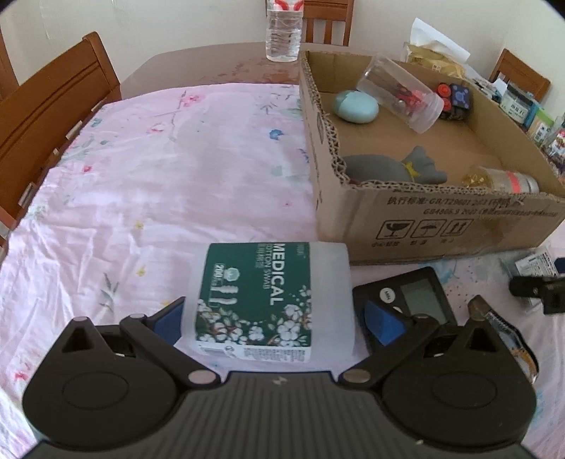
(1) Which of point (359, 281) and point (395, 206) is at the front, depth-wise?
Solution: point (395, 206)
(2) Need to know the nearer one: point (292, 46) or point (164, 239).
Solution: point (164, 239)
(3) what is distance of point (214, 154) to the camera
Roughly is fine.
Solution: around 24 centimeters
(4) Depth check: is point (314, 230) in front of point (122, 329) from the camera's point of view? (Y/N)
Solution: N
